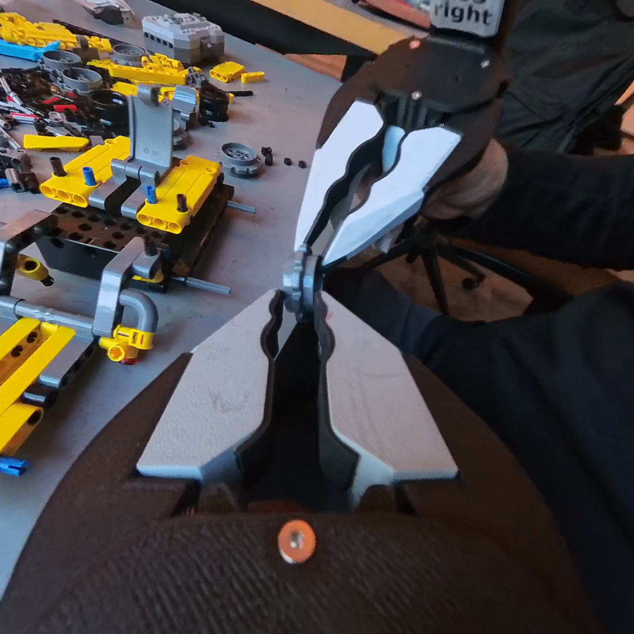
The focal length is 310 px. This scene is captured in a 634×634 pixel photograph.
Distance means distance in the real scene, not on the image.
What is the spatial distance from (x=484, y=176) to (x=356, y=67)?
0.497 m

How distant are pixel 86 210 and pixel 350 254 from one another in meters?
0.141

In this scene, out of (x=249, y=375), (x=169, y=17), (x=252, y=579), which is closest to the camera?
(x=252, y=579)

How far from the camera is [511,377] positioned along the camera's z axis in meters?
0.193

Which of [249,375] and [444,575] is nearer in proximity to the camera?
[444,575]

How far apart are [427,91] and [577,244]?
222 mm

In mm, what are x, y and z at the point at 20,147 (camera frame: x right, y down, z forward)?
(-206, -118, 208)

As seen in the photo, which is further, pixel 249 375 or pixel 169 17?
pixel 169 17

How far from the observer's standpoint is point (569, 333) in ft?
0.618

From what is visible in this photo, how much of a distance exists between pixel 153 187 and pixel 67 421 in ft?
0.388

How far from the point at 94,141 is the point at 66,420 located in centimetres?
21.7

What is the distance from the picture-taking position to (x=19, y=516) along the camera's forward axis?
100mm

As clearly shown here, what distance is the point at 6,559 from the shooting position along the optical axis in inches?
3.67

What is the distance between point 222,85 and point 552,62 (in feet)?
2.664

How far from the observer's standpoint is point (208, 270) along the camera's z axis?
0.633 ft

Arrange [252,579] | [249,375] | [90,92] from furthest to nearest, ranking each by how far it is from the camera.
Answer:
[90,92] > [249,375] > [252,579]

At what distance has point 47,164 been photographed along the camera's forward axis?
21.2cm

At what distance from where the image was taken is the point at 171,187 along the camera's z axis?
17.7cm

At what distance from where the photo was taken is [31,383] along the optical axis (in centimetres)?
11.3

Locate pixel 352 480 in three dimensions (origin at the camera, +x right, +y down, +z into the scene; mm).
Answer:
(8, 37, 71)

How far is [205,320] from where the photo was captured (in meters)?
0.170

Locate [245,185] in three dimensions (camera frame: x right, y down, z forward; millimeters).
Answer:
(-61, -110, 262)
